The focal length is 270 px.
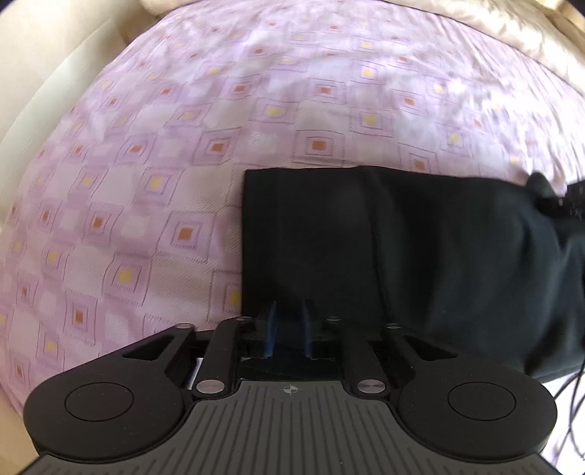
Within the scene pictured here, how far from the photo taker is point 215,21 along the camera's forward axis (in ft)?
1.094

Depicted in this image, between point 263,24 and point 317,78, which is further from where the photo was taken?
point 263,24

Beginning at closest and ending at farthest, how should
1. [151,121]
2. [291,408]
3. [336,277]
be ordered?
[291,408]
[336,277]
[151,121]

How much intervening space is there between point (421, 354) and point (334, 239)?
0.106 metres

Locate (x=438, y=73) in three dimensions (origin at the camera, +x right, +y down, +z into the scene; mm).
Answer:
(193, -225, 271)

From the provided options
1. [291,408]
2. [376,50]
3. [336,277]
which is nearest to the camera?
[291,408]

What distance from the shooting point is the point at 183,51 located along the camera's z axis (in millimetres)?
295

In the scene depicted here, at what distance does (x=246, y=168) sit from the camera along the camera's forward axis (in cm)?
21.1

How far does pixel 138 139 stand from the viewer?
22.8 cm

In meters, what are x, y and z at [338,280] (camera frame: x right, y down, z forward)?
(0.028, 0.023, 0.163)

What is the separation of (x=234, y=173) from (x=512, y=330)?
0.850 ft

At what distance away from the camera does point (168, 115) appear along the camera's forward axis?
0.787ft

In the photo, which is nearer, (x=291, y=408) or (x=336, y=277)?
(x=291, y=408)

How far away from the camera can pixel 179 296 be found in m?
0.174

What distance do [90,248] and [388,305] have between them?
0.771 feet

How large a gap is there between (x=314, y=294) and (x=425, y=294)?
7.5 centimetres

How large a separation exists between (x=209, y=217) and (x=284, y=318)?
94 millimetres

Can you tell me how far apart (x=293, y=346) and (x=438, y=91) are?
31.7 cm

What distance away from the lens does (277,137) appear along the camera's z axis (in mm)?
224

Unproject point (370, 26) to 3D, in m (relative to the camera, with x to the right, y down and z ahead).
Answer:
(0.124, -0.345, 0.317)

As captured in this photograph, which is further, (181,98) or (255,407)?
(181,98)

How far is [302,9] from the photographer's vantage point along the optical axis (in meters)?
0.339

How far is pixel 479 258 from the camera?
0.169 metres
